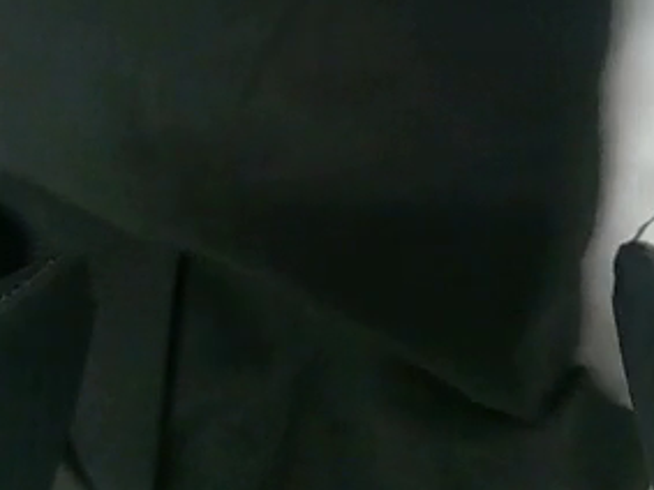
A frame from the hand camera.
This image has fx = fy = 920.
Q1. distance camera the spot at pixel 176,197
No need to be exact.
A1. The camera sees the spot at pixel 176,197 at a depth of 197 mm.

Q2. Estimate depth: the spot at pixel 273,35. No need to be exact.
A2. Measured from the camera, the spot at pixel 273,35 is 178 mm away.

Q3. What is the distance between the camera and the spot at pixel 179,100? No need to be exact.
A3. The spot at pixel 179,100 has a depth from the camera of 189 mm.

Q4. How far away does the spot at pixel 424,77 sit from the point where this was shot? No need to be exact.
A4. The spot at pixel 424,77 lies at roughly 171 mm from the camera.

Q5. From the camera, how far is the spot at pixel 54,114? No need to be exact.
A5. The distance from the camera to the spot at pixel 54,114 is 203 mm.

